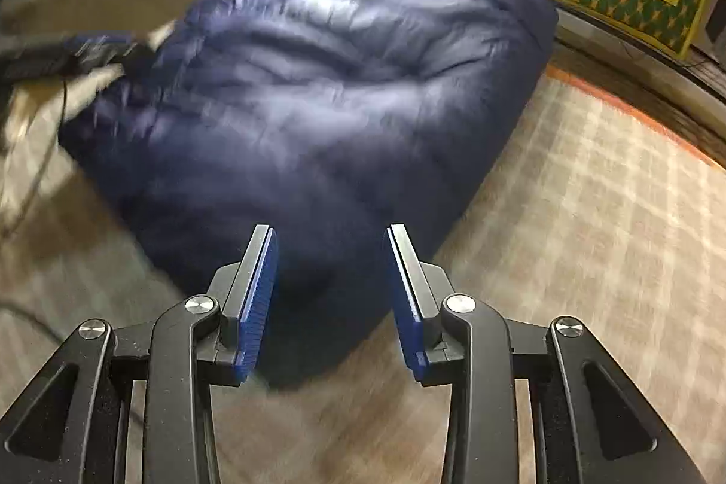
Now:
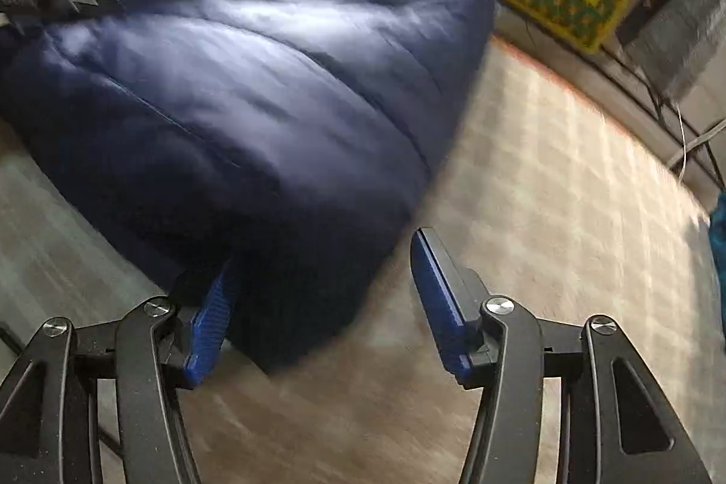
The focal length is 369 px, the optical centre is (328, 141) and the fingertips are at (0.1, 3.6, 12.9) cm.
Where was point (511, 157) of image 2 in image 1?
[553, 202]
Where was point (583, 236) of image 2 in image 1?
[620, 284]
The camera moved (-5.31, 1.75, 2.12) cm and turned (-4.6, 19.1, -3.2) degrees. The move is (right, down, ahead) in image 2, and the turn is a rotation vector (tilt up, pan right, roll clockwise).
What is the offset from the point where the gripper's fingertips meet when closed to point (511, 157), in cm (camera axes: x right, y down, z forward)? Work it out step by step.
Match in image 1: (553, 202)
Lens distortion: too large to triangulate
Depth by eye ≈ 21.7 cm
Right of the camera ≈ 11.8 cm
Down from the camera ≈ 1.0 cm
Offset = (right, down, depth) − fingertips = (11.8, 1.0, 21.7) − (0.1, 3.6, 12.9) = (11.7, -2.6, 8.8) cm
Would the fingertips close on that exact spot? no
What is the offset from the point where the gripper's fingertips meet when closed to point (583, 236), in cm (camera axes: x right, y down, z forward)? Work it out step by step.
Match in image 1: (620, 284)
Lens distortion: too large to triangulate
Depth by eye ≈ 18.6 cm
Right of the camera ≈ 16.1 cm
Down from the camera ≈ 6.0 cm
Offset = (right, down, depth) − fingertips = (16.1, 6.0, 18.6) − (0.1, 3.6, 12.9) = (16.0, 2.4, 5.7) cm
Would the fingertips close on that exact spot? no
